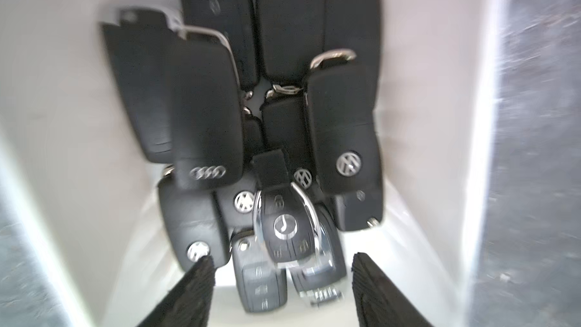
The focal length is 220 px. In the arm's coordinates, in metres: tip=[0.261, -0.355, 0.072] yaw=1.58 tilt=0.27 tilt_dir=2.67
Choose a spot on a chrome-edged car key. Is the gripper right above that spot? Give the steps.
Chrome-edged car key: at (285, 227)
Where the gripper would land: (276, 227)
Offset right in the image ≈ 0.005 m
Offset up in the image ≈ 0.000 m
Image right, in the arm's axes = (cos(yaw), sin(yaw)) = (cos(1.58), sin(1.58)) = (-0.009, 1.000)
Image up, in the arm's axes = (-sin(yaw), cos(yaw)) = (-1.000, -0.009)
Move = offset right · image right + offset up · image up = 0.005 · (-0.009, 1.000) + 0.000 · (-1.000, -0.009) = (0.000, 0.005) m
Target = tip + move = (0.261, -0.355) + (0.000, 0.005) = (0.261, -0.350) m
Distance to move = √(0.000² + 0.005²) = 0.005 m
Lined up (within 0.02 m)? 0.005 < 0.02, so yes
